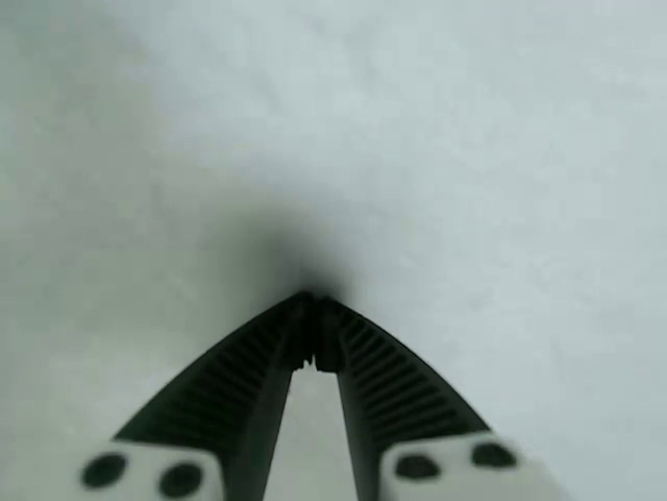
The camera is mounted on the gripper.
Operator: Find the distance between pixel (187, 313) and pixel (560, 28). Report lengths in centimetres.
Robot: Taking depth into account, pixel (187, 313) and pixel (560, 28) are 12.7cm apart.
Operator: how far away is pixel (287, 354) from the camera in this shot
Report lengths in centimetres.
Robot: The distance between the lens and pixel (287, 354) is 11.2cm.
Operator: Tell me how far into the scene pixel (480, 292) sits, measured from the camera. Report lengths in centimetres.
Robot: Pixel (480, 292) lies at roughly 14.3cm from the camera.
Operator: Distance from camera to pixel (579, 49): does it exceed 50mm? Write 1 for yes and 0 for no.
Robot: 1
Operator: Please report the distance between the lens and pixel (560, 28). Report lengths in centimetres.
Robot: The estimated depth of pixel (560, 28) from the camera is 10.6cm.
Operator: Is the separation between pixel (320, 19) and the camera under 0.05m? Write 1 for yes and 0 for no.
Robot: 0
